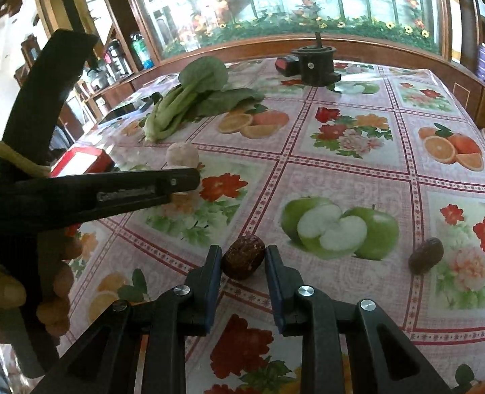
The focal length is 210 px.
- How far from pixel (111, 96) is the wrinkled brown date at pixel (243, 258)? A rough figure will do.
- approximately 1805 millimetres
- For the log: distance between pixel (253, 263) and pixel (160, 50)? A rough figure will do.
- approximately 1572 millimetres
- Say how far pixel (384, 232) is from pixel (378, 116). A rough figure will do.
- approximately 154 millimetres
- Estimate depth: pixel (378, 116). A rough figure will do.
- approximately 192 millimetres
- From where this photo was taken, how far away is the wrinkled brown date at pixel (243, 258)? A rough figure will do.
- approximately 110 millimetres
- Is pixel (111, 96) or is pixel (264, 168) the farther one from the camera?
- pixel (111, 96)
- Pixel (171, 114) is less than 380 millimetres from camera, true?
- yes
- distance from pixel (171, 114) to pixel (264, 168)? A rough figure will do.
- approximately 162 millimetres
